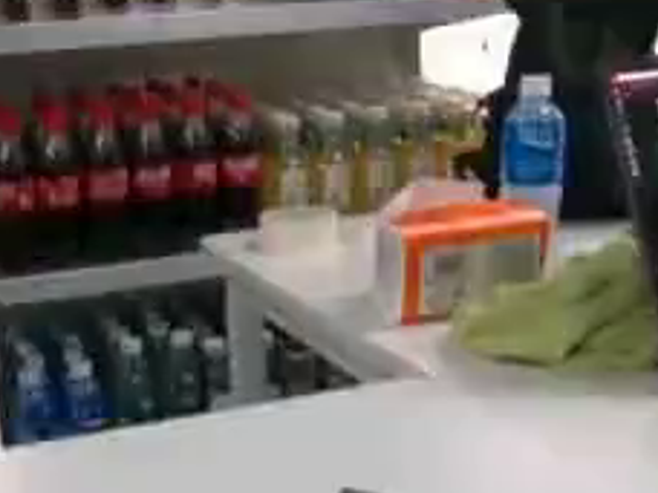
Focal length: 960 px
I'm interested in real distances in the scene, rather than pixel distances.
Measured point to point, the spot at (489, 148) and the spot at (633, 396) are 0.67 metres apart.
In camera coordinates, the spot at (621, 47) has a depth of 1.45 metres.
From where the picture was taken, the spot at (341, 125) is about 1.55 metres away.
